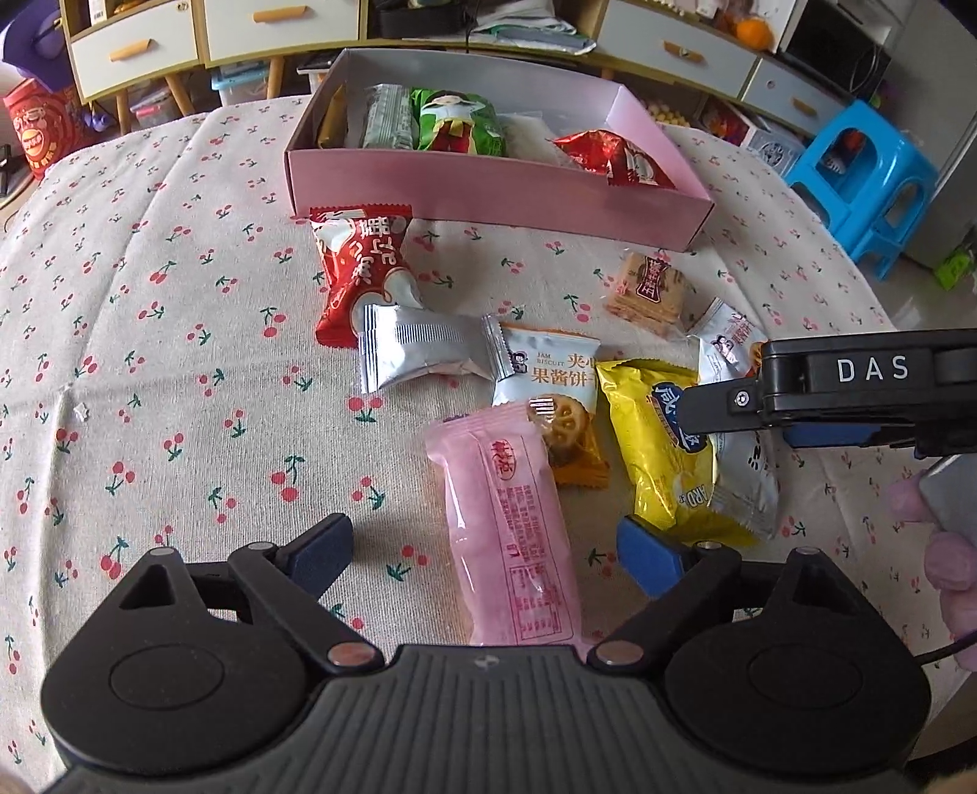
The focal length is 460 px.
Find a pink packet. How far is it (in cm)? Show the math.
Position in the image: (506, 524)
Edge pixels: (450, 549), (564, 523)
Apparent size = √((564 - 450)² + (549 - 523)²) = 117 px
Actual size ≈ 3.6 cm
Distance from the camera = focal length × actual size / apparent size = 460 × 3.6 / 117 = 14.2 cm
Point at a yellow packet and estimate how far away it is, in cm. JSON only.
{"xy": [660, 452], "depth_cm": 16.6}
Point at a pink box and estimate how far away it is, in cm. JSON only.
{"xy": [488, 189], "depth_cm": 22.3}
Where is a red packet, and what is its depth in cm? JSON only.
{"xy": [361, 275], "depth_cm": 18.1}
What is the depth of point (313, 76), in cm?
80.3
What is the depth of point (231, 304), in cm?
19.1
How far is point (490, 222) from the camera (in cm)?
24.4
